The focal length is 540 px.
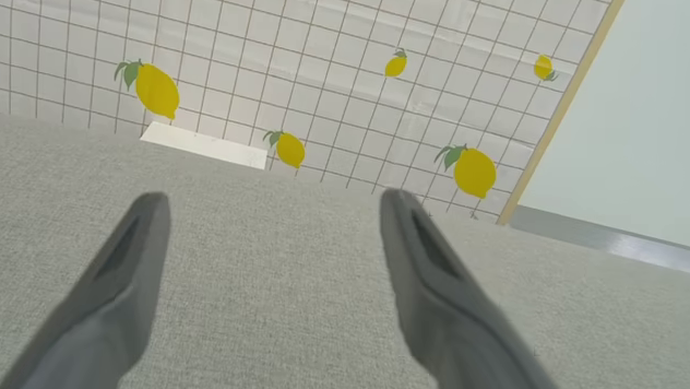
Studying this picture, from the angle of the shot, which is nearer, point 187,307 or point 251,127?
point 187,307

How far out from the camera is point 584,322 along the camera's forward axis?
0.383 meters

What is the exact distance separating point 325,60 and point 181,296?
2.154ft

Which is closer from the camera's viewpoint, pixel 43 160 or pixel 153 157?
pixel 43 160

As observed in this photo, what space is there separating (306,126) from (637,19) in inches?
24.85

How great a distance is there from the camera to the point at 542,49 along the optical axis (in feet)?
2.923

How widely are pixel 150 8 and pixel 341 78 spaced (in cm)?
32.8

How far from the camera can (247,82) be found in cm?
88.1

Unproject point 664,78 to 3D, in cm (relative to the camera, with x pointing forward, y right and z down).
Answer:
(110.4, 59.2, -22.2)

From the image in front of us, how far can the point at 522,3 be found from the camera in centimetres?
85.4

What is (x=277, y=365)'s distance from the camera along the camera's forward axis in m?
0.261

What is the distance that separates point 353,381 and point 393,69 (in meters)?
0.691

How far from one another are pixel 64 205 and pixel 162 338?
0.405 ft

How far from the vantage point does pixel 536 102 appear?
93.3cm

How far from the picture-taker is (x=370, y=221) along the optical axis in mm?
419

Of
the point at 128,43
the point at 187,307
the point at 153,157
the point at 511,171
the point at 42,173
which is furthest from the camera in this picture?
the point at 511,171

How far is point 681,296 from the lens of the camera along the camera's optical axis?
18.51 inches

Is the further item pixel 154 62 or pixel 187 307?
pixel 154 62

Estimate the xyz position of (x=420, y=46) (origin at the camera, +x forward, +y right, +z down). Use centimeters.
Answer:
(87.4, 11.6, -23.6)

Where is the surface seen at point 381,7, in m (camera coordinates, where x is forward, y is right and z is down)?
(0.840, 0.053, -0.291)

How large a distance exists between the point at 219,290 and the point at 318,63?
0.642 meters

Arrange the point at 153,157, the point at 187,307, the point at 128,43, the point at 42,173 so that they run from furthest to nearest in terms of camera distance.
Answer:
the point at 128,43, the point at 153,157, the point at 42,173, the point at 187,307

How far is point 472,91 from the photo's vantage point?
91.6cm
